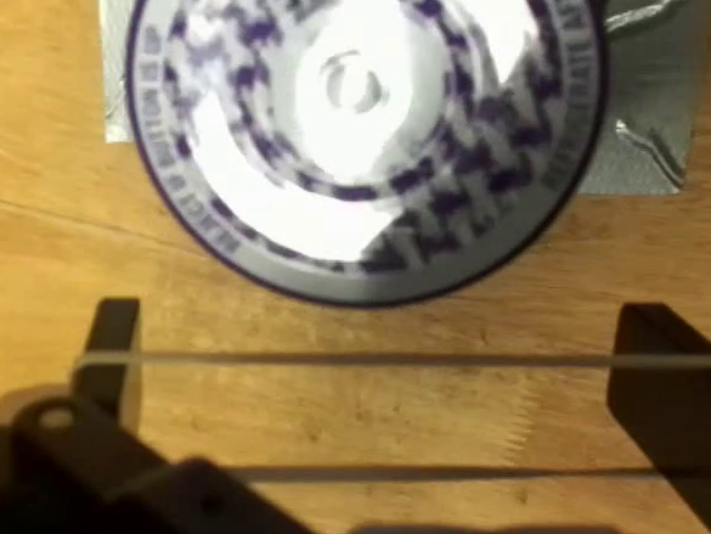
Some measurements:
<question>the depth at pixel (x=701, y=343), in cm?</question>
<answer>15.0 centimeters</answer>
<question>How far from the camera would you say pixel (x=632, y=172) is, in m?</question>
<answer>0.256 meters</answer>
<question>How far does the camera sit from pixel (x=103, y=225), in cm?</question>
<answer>27.5 centimeters</answer>
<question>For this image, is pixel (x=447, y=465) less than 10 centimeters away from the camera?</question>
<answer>no</answer>
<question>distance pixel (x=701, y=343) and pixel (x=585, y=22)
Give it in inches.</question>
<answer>2.4 inches</answer>
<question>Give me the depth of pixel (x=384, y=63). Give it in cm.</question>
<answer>11.3 centimeters</answer>
